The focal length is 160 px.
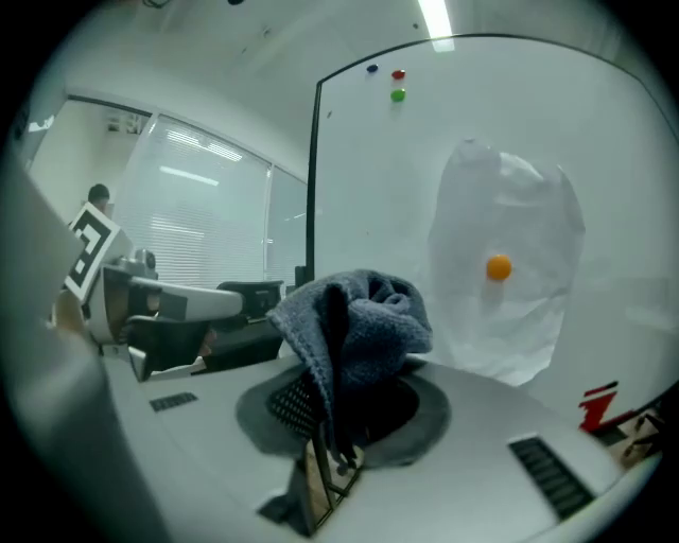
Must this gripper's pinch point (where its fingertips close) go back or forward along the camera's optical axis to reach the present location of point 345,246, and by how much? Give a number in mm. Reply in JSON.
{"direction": "forward", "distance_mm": 156}

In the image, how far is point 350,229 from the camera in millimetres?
258

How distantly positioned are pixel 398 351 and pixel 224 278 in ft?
5.004

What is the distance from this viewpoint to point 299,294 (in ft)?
0.241

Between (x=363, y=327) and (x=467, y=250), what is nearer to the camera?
(x=363, y=327)

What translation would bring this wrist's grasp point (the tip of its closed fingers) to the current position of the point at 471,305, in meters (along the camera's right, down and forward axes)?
(0.164, -0.011, 0.060)

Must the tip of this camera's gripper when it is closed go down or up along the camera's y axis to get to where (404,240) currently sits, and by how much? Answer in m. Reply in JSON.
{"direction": "up", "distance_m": 0.097}

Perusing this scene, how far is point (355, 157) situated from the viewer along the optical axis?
0.256m

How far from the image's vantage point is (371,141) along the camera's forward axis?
0.240 meters

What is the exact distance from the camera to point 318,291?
7.6cm

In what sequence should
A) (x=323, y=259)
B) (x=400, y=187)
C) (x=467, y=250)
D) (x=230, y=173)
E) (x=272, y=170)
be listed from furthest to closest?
(x=272, y=170)
(x=230, y=173)
(x=323, y=259)
(x=400, y=187)
(x=467, y=250)

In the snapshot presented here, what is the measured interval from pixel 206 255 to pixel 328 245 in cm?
133.0

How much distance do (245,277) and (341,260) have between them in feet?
4.636

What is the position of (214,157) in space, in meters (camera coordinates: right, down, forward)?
(-1.144, -1.008, 1.003)

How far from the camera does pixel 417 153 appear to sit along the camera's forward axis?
0.660 feet

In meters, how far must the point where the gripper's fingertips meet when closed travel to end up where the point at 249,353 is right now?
0.884

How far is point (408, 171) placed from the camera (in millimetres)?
209

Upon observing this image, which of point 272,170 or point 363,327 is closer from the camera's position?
point 363,327

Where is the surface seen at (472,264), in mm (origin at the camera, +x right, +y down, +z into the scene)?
(157, -9, 167)

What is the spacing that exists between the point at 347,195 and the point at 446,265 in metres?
0.192

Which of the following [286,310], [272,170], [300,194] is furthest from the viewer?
[300,194]

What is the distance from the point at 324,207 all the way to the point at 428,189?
0.592ft

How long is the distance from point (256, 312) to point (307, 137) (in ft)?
8.287

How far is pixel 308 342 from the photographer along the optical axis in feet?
0.214

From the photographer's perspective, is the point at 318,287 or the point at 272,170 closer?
the point at 318,287

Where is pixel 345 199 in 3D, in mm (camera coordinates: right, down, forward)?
(1, -125, 265)

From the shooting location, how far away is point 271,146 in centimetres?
146.6
